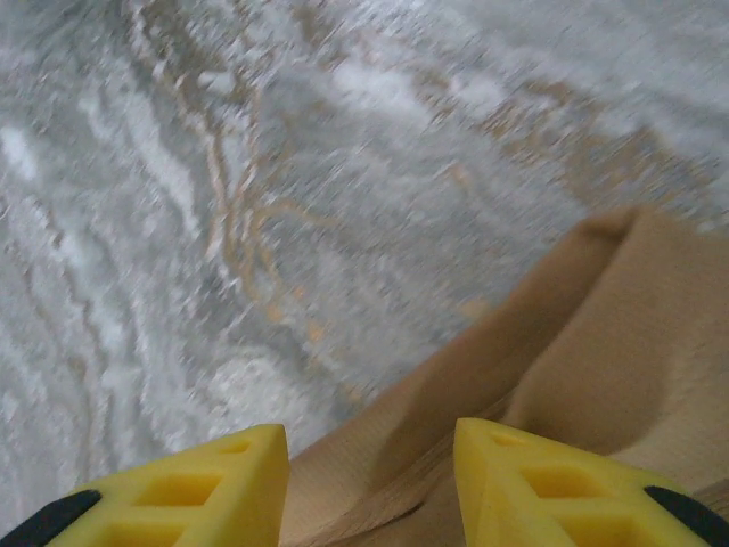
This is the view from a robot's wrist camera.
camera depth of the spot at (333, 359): 13.2 centimeters
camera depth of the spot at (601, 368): 10.7 centimeters
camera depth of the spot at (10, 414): 16.4 centimeters
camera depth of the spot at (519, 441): 7.8 centimeters
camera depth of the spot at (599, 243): 11.5 centimeters
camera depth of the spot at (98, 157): 17.2 centimeters
